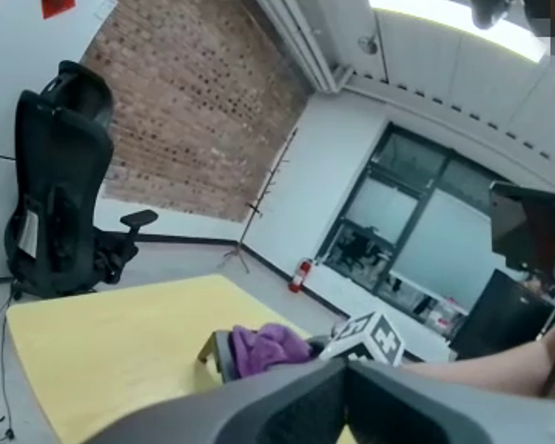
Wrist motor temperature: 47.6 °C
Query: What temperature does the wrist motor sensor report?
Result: The wrist motor sensor reports 47.6 °C.
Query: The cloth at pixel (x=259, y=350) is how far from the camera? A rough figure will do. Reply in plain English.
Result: Measured from the camera, the cloth at pixel (x=259, y=350) is 0.3 meters away.
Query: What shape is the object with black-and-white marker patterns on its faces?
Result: It is shaped like a cube.
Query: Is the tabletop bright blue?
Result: No, the tabletop is yellow.
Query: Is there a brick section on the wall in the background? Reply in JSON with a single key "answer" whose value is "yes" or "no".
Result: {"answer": "yes"}
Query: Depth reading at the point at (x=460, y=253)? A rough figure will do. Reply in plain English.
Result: The scene depth at the point at (x=460, y=253) is 2.1 meters.
